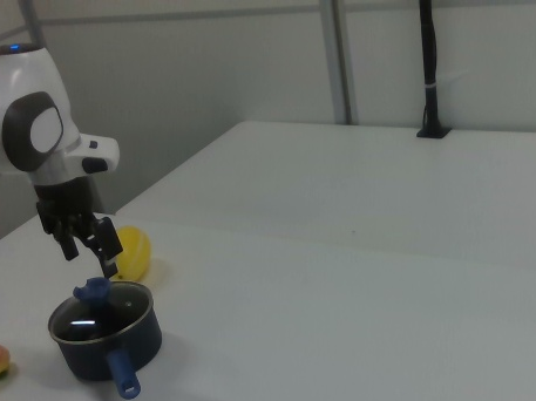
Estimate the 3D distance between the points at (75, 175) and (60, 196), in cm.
4.1
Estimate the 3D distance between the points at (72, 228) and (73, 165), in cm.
10.9
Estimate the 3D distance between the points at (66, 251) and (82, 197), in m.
0.143
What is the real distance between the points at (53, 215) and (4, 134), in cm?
20.0
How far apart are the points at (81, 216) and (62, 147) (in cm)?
10.9
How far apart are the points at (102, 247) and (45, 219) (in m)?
0.129
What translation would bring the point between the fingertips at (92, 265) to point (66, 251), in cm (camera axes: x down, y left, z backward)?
-2.2, 4.2, -0.5
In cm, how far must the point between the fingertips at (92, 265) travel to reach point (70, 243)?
5.1
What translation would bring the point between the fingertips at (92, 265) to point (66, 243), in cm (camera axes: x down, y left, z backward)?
-3.5, 4.1, 0.0
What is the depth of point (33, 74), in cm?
88.5
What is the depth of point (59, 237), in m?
1.100
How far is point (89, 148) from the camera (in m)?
0.985
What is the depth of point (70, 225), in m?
1.040
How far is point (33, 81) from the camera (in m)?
0.885
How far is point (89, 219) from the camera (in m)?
1.036
